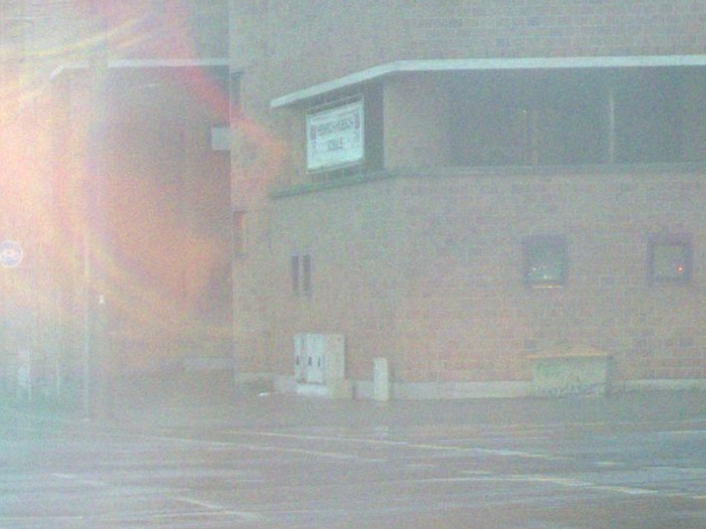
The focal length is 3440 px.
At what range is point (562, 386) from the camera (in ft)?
219

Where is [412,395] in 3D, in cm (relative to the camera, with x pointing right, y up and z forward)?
(117, -253, 6708)

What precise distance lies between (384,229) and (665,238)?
6.88 meters

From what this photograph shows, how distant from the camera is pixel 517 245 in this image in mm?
66728

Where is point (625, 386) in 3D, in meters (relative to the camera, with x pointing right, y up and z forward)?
(5.16, -2.29, 65.00)

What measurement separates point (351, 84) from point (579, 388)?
35.2ft

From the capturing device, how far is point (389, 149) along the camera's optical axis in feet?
232

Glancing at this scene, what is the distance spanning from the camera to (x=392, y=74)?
228 feet

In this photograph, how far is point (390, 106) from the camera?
70.7 meters

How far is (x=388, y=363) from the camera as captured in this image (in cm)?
6996

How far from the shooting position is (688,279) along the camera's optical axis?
66.5 m

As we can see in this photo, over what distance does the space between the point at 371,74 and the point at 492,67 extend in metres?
5.05

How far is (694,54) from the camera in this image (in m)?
66.5

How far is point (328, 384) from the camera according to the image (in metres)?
73.8

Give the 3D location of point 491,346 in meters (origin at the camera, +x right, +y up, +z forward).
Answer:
(2.70, -1.57, 66.70)
